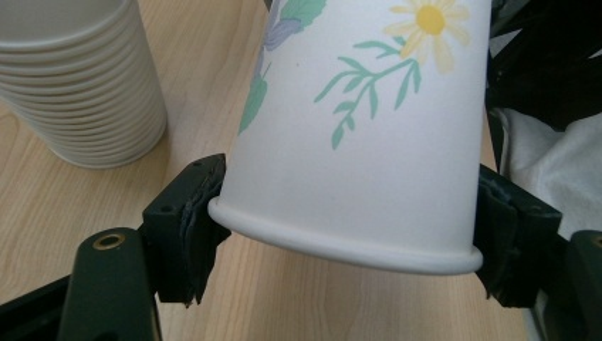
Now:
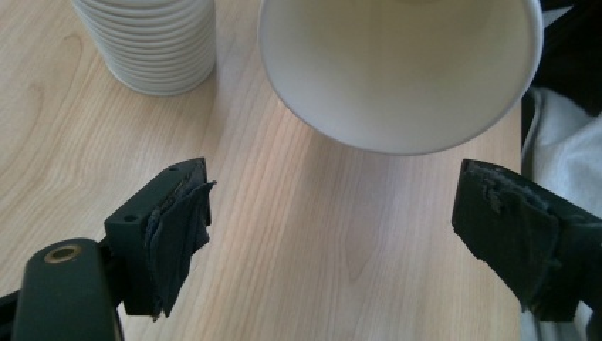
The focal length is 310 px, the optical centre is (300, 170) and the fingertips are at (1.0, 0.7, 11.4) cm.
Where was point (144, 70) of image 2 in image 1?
[86, 144]
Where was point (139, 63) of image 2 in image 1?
[81, 137]
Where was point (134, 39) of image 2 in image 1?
[72, 115]
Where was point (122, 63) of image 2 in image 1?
[62, 140]
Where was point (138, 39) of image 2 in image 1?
[76, 114]
